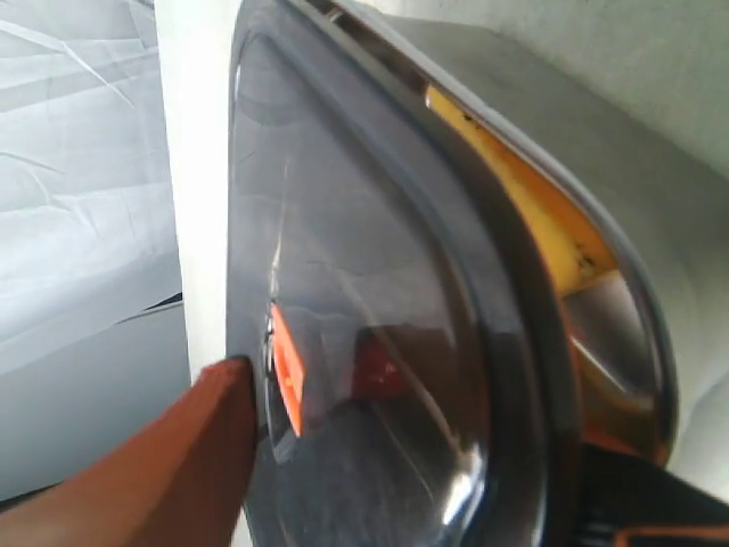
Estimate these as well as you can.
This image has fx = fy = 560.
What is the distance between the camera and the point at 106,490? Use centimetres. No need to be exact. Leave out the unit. 7
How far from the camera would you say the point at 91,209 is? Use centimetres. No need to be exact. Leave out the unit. 63
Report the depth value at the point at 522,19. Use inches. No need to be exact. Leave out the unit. 7
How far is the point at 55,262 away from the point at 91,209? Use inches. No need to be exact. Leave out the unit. 3
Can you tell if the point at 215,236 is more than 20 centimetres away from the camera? yes
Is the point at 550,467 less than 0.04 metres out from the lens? no
